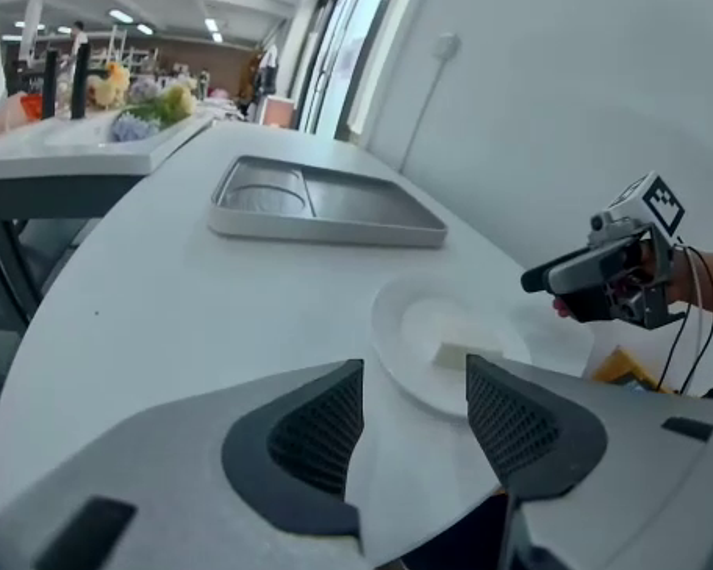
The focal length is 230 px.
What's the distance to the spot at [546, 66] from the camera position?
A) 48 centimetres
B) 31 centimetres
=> B)
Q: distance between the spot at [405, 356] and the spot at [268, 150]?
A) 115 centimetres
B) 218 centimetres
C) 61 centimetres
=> C)
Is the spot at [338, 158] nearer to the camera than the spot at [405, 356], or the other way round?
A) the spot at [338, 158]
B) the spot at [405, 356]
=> B)
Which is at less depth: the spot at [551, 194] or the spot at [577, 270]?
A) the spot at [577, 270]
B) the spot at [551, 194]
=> A)
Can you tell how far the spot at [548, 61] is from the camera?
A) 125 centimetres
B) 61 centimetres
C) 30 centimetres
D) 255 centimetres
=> C)
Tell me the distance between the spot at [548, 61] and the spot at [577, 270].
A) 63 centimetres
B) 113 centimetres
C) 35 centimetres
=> A)
